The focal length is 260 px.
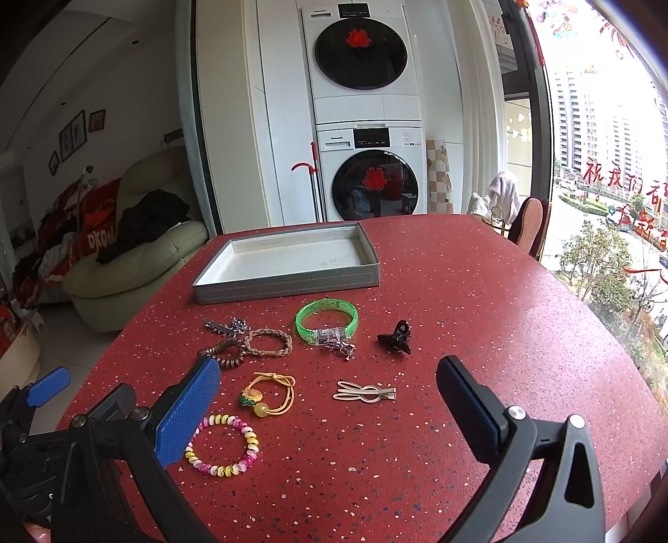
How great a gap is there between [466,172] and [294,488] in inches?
58.57

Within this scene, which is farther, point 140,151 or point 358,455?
point 140,151

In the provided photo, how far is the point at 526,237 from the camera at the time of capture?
0.723 m

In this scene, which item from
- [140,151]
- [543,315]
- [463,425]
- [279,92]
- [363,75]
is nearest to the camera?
[463,425]

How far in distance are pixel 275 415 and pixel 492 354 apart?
0.747 feet

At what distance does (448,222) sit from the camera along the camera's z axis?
595mm

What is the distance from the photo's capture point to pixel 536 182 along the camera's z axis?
0.836 metres

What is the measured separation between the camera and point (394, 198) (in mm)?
1374

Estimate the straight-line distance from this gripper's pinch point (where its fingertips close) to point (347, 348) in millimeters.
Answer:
137

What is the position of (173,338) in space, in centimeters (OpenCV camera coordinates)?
(-21.8, 7.6, 31.2)

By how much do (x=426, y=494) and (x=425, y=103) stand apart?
5.698 ft

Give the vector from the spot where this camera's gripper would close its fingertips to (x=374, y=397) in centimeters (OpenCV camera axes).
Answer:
(4.1, 6.4, 8.2)

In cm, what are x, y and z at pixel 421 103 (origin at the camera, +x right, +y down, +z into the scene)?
(51.4, -99.3, 108.0)

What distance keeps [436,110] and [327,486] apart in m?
1.768

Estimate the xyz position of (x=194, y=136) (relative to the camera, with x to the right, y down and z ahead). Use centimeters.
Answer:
(-65.1, -72.9, 98.1)

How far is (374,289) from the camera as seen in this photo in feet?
1.197

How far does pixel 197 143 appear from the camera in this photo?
3.285 feet

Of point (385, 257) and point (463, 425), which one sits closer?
point (463, 425)

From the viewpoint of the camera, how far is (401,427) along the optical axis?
18.0 cm

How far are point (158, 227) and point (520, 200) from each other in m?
1.733

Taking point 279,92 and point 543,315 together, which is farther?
point 279,92

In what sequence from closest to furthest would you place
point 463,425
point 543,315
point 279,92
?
1. point 463,425
2. point 543,315
3. point 279,92

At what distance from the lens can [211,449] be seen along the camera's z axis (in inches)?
6.72

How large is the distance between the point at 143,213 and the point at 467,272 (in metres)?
1.516

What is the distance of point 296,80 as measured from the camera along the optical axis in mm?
1071

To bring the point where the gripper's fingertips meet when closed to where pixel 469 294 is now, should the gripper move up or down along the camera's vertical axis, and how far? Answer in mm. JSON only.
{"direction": "up", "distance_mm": 24}

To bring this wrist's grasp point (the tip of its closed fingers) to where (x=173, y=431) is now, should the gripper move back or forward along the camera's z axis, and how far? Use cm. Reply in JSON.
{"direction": "back", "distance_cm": 6.6}
